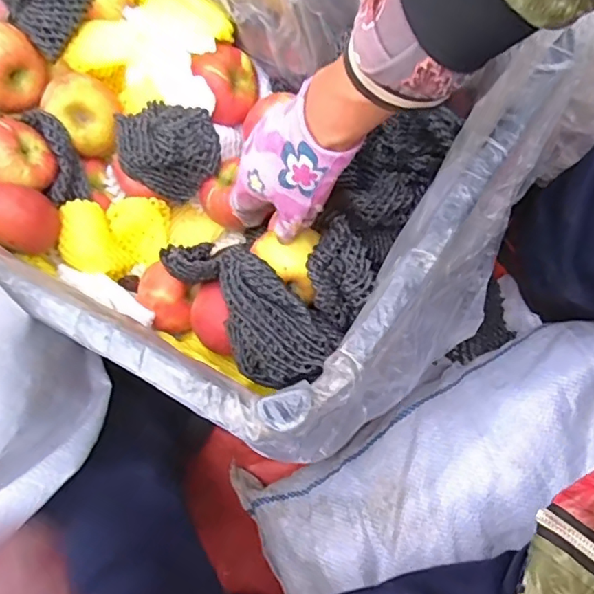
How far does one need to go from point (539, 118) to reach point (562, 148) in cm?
12.7

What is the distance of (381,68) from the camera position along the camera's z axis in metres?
0.294

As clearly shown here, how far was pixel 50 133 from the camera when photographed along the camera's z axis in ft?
1.766

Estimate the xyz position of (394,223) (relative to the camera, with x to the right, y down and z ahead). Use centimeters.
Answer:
(8.6, -6.3, 47.5)

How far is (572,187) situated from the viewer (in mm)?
426

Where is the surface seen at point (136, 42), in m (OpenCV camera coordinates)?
(-0.153, -0.243, 0.568)

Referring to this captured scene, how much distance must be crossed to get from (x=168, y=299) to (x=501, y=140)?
32.1cm

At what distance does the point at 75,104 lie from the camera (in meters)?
0.543

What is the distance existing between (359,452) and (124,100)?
420 millimetres

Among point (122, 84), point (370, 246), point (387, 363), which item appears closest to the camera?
point (387, 363)

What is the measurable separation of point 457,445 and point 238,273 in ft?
0.729

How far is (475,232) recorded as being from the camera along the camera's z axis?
1.181 ft

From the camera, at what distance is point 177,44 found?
1.767 ft

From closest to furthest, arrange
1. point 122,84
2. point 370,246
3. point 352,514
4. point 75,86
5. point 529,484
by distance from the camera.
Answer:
point 529,484 < point 352,514 < point 370,246 < point 75,86 < point 122,84

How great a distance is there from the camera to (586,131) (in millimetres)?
432

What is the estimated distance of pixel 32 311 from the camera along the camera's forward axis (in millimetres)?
308

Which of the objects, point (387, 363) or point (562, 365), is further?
point (562, 365)

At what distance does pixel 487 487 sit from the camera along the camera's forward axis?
0.394 metres

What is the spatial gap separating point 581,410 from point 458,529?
132 mm

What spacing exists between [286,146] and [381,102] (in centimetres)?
7.7

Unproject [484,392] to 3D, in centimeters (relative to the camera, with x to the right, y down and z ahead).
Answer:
(15.6, 8.0, 43.7)

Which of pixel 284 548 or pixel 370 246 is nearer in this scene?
pixel 284 548
